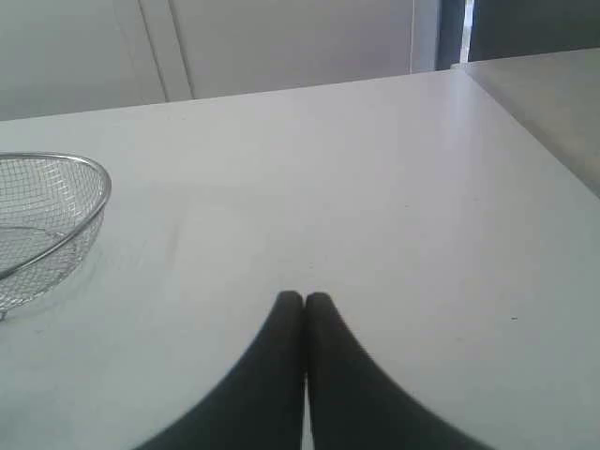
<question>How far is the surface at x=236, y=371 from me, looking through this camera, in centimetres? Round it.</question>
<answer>8</answer>
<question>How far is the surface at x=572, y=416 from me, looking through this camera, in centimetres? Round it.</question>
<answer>26</answer>
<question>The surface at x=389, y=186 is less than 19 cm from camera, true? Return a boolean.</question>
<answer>False</answer>
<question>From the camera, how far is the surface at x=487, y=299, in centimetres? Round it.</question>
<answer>34</answer>
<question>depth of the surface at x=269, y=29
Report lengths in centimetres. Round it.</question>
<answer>113</answer>
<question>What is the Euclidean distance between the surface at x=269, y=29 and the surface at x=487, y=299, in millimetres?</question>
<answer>961</answer>
